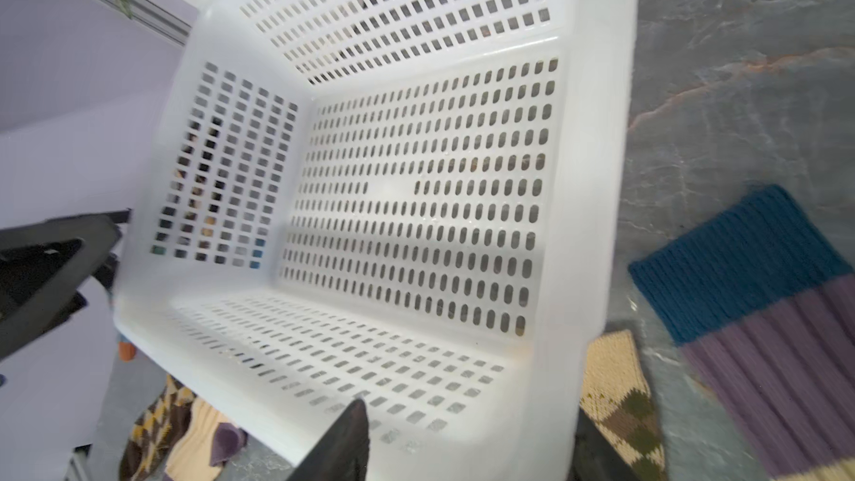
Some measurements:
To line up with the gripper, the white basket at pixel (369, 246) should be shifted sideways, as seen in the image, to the right.
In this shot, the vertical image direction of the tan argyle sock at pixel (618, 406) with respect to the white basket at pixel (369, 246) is down.
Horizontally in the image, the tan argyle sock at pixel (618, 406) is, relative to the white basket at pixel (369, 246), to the right.
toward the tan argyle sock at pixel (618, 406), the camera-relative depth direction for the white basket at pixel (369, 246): closer
